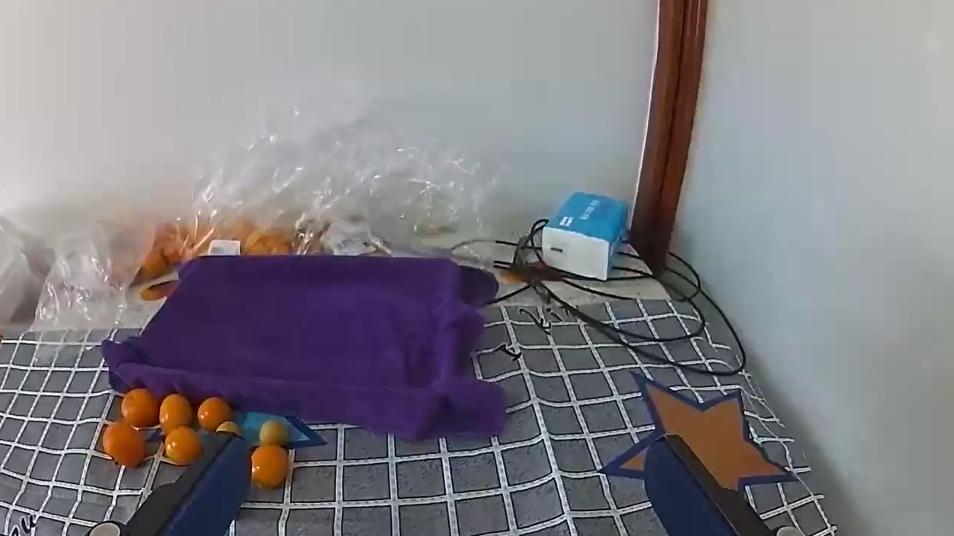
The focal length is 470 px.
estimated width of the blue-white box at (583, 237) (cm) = 9.3
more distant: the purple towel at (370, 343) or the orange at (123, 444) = purple towel
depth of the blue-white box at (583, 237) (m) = 0.552
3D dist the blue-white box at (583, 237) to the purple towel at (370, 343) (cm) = 28.7
